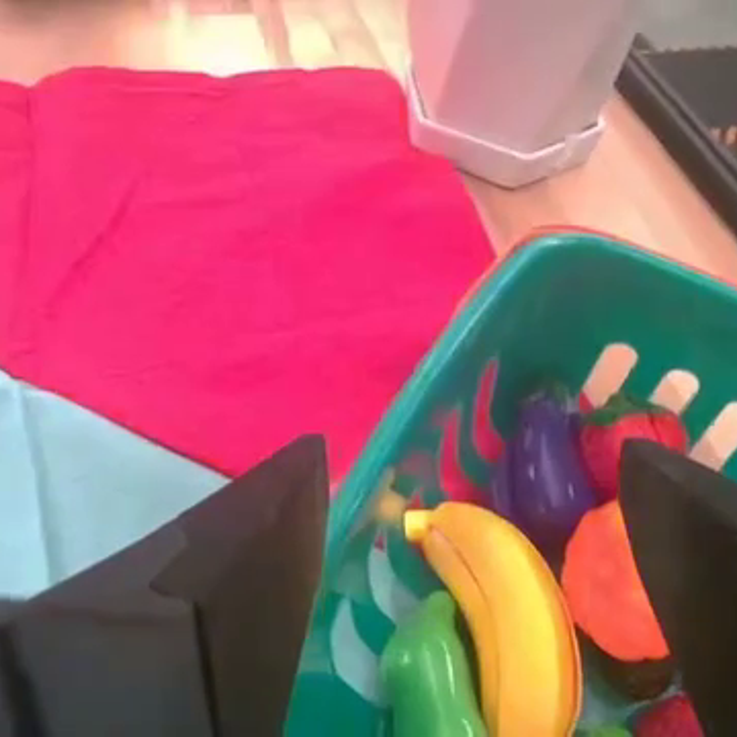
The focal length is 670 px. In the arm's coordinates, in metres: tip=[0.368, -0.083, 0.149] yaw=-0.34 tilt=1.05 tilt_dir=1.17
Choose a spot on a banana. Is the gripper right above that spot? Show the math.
Banana: pixel (504, 594)
Spot straight below the gripper: (404, 686)
Gap right in the image ≈ 0.031 m
Gap up in the image ≈ 0.026 m
Image right, in the arm's axes = (cos(yaw), sin(yaw)) = (cos(-0.34), sin(-0.34)) = (0.943, -0.333)
Image up, in the arm's axes = (-sin(yaw), cos(yaw)) = (0.333, 0.943)
Move = gap right × image right + gap up × image up = 0.031 × (0.943, -0.333) + 0.026 × (0.333, 0.943) = (0.038, 0.014) m
Target = tip + move = (0.368, -0.083) + (0.038, 0.014) = (0.406, -0.069) m
Length of the move = √(0.038² + 0.014²) = 0.040 m
Lined up (within 0.02 m)? 0.040 ≥ 0.02, so no
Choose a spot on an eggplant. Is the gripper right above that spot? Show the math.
Eggplant: pixel (545, 469)
Spot straight below the gripper: (404, 686)
Gap right in the image ≈ 0.051 m
Gap up in the image ≈ 0.077 m
Image right, in the arm's axes = (cos(yaw), sin(yaw)) = (cos(-0.34), sin(-0.34)) = (0.943, -0.333)
Image up, in the arm's axes = (-sin(yaw), cos(yaw)) = (0.333, 0.943)
Move = gap right × image right + gap up × image up = 0.051 × (0.943, -0.333) + 0.077 × (0.333, 0.943) = (0.074, 0.056) m
Target = tip + move = (0.368, -0.083) + (0.074, 0.056) = (0.442, -0.027) m
Length of the move = √(0.074² + 0.056²) = 0.093 m
Lined up (within 0.02 m)? 0.093 ≥ 0.02, so no
